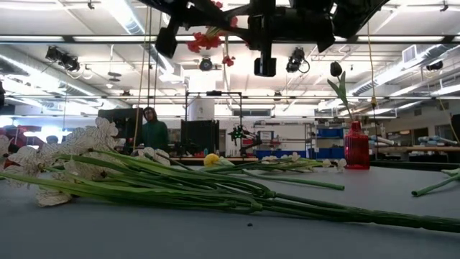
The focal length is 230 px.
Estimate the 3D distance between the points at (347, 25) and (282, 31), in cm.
12.2
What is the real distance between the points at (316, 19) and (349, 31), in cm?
7.1
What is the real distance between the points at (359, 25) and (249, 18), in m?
0.203
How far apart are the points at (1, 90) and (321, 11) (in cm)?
57.7
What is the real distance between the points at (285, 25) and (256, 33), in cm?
5.5
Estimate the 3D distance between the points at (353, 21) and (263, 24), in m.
0.157
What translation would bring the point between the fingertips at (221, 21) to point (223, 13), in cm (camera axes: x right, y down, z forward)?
0.5, -0.9, -0.8
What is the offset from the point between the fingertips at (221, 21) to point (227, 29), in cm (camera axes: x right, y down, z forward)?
1.1, 1.4, -0.1
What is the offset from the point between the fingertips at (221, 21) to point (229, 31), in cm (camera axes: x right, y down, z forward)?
1.4, 1.7, 0.0
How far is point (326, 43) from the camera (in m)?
0.441
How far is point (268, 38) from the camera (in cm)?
41.1
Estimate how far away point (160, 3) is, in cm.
35.9
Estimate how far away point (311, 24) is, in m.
0.415
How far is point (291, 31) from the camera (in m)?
0.408
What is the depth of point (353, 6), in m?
0.397
